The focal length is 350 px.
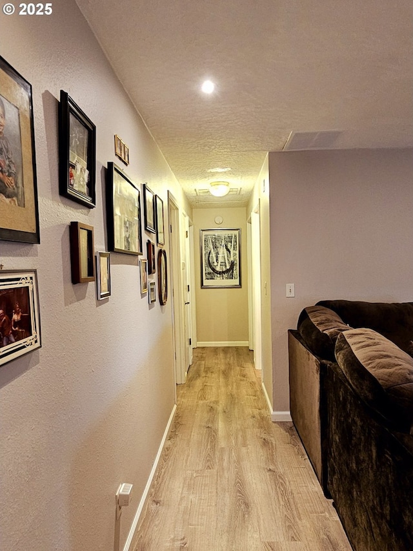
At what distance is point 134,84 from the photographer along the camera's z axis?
1.79m

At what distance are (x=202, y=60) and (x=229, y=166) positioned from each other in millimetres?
1776

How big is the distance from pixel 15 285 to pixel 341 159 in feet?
9.55

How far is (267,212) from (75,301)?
231cm

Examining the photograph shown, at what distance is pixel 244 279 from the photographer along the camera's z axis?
5.78m

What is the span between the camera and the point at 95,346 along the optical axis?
1338mm

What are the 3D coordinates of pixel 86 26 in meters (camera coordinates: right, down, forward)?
(-0.46, -0.95, 1.32)

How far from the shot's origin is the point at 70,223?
44.6 inches

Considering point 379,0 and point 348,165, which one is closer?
point 379,0

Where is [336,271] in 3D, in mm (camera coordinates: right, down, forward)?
(1139, -34, 3025)

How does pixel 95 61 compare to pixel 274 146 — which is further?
pixel 274 146

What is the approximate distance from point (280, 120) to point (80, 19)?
1413 mm

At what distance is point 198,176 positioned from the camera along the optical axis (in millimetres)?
3705

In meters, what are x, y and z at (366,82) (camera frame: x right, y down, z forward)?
(0.85, -1.03, 1.84)

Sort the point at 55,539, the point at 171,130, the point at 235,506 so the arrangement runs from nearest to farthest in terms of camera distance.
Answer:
the point at 55,539 < the point at 235,506 < the point at 171,130

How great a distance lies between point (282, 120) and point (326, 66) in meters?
0.64

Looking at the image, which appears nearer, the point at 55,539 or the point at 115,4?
the point at 55,539

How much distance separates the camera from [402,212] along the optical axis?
3.01m

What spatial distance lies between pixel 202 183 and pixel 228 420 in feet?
8.37

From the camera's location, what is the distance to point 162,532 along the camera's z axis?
5.95 feet

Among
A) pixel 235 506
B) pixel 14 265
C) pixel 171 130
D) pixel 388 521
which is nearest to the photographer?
pixel 14 265

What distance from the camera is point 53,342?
1.01 metres

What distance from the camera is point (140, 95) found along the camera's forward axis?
6.28 ft
